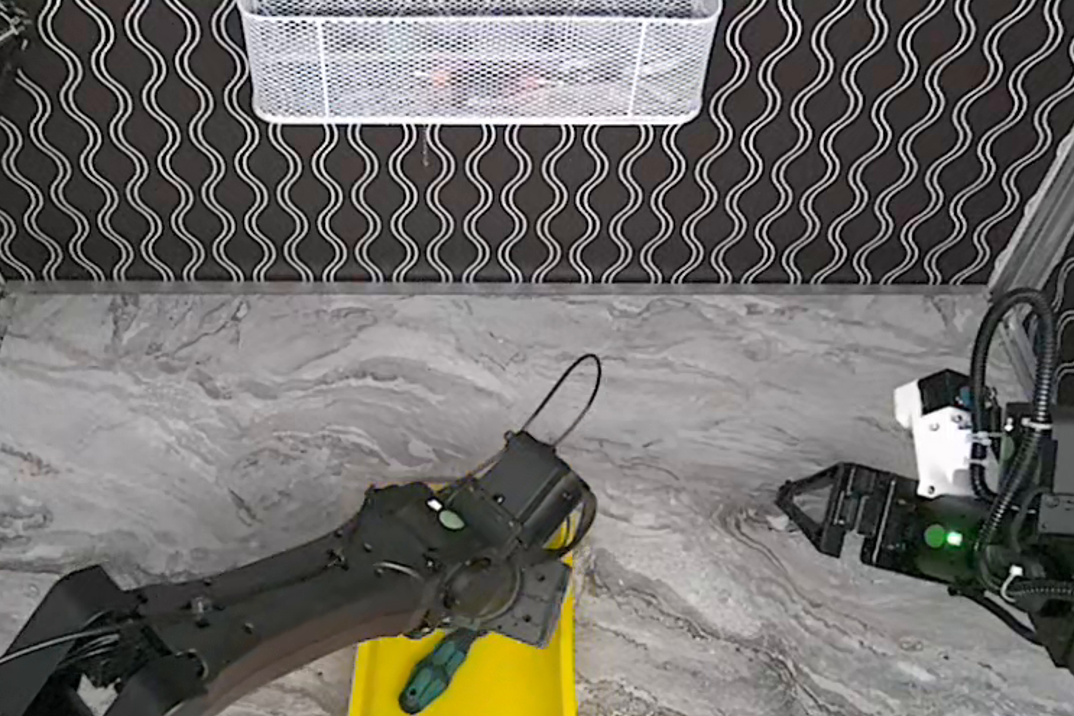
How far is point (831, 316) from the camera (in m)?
1.207
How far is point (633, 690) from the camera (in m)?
0.932
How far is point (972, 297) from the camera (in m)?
1.232
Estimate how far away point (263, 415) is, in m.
1.122
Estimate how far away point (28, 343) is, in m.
1.183
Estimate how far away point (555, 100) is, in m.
0.920
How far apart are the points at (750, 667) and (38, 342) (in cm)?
81.0
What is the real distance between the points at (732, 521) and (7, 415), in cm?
74.5
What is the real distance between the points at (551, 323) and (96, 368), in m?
0.499
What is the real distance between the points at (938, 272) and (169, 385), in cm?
88.5
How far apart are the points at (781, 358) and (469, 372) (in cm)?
33.9
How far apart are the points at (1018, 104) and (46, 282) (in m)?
1.072
